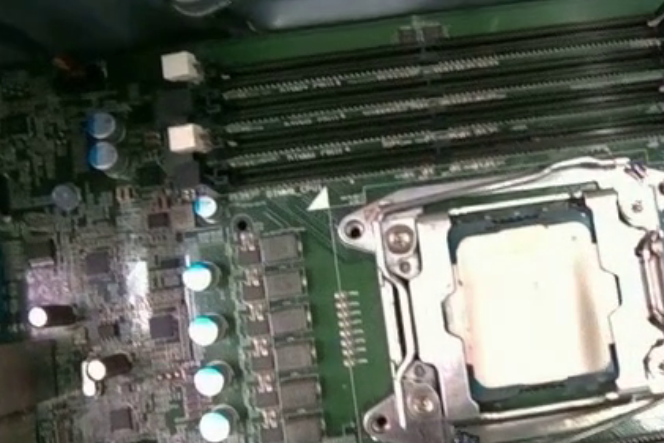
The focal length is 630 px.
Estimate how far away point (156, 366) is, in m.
0.180
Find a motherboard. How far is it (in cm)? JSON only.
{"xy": [584, 238], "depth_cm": 17.9}
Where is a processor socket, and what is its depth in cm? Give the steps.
Location: (527, 287)
Edges: (501, 177), (545, 432)
Size in pixels = √((545 - 501)² + (432 - 177)²) = 259 px
Actual size ≈ 7.5 cm
Distance from the camera = focal length × actual size / size in pixels = 630 × 7.5 / 259 = 18.2 cm
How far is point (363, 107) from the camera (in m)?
0.188
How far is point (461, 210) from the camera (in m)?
0.182
